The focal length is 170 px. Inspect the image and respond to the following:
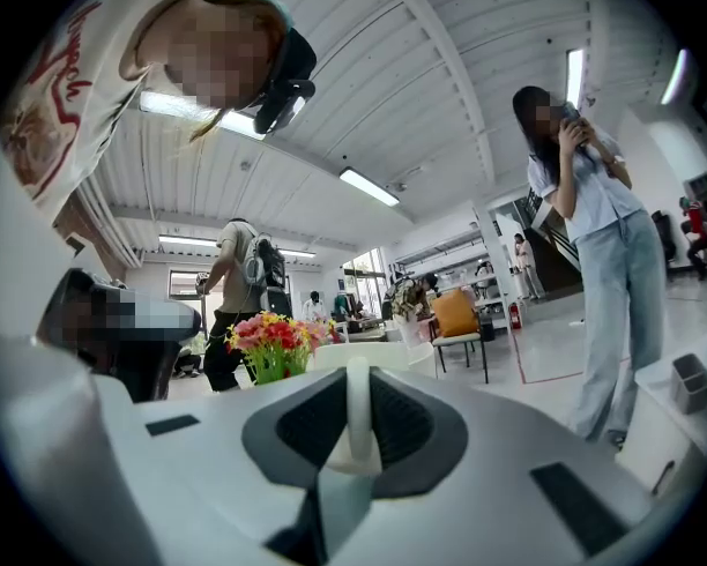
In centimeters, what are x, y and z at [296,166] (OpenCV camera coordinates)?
(-79.4, -159.9, 209.5)

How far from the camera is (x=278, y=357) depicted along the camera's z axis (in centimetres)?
24.0

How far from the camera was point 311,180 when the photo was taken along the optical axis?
2.470m

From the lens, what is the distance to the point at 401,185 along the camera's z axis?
7.836 ft

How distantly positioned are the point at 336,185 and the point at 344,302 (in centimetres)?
376.5

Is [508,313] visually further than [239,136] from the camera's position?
Yes

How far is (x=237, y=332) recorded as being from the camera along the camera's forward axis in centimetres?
24.5

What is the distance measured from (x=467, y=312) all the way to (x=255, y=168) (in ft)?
10.230

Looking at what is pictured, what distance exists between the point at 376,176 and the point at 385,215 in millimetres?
1311

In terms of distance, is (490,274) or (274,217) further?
(274,217)

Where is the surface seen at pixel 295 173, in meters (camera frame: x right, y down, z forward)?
(-0.863, -1.604, 2.265)

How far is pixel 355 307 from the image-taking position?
574.0 cm

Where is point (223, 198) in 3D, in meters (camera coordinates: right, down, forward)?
(-2.120, -1.377, 2.313)

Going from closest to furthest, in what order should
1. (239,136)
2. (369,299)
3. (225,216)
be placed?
(239,136)
(225,216)
(369,299)

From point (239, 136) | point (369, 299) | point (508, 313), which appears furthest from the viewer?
point (369, 299)

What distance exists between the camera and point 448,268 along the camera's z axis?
10.732 feet

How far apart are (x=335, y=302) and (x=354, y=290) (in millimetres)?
725

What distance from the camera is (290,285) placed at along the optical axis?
17.549 ft

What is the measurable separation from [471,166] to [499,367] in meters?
3.231

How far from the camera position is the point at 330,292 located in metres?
5.871

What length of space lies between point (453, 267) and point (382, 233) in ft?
7.183

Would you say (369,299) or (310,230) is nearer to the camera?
(310,230)

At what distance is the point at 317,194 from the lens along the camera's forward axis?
2811mm
